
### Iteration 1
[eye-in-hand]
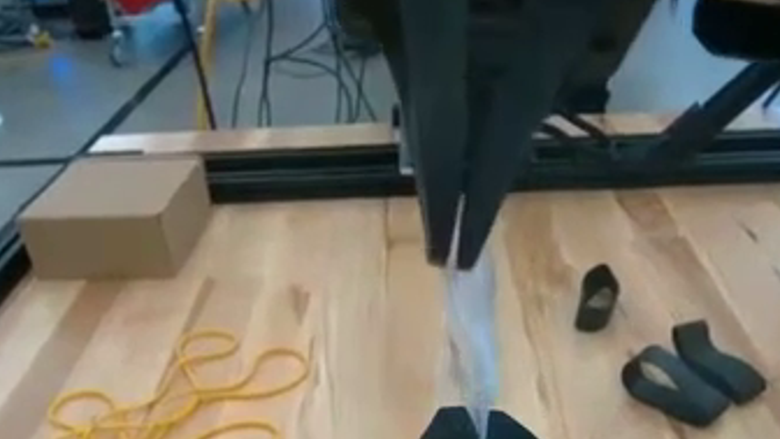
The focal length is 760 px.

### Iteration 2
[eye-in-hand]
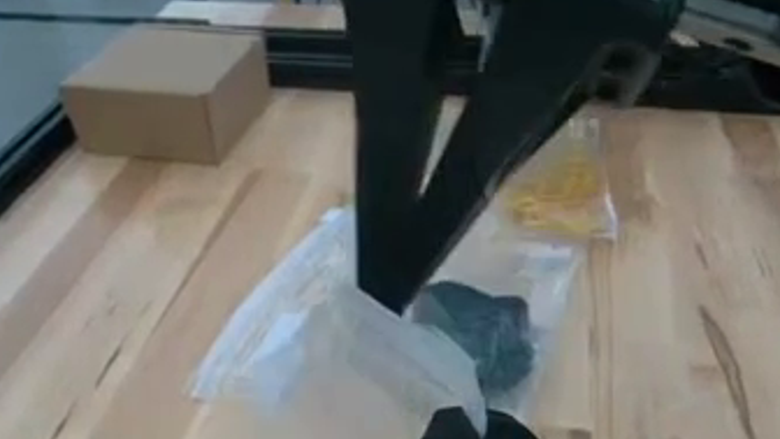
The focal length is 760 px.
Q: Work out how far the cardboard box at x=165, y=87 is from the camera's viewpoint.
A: Approximately 48.5 cm
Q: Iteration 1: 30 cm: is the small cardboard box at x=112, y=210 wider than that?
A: No
